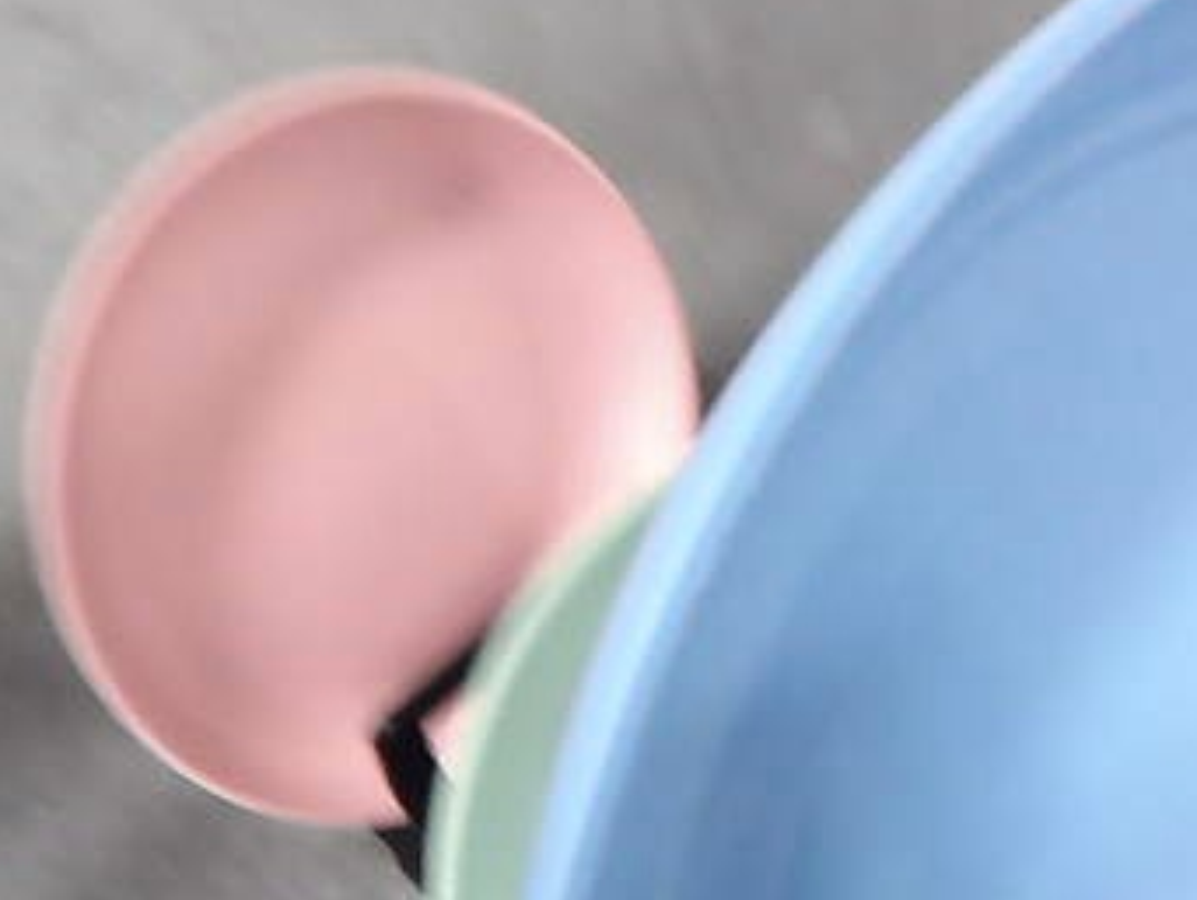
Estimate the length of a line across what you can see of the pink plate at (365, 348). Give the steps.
Actual span ≈ 18.8 cm
Edges: (105, 701), (555, 133)
Span in the image = √((555 - 105)² + (701 - 133)²) = 725 px
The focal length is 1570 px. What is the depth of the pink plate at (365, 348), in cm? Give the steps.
Distance from the camera = focal length × actual span / span in the image = 1570 × 18.8 / 725 = 40.7 cm
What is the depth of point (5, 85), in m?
0.665
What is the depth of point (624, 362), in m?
0.460
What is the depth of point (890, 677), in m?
0.147
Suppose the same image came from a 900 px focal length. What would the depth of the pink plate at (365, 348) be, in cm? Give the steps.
Distance from the camera = focal length × actual span / span in the image = 900 × 18.8 / 725 = 23.3 cm
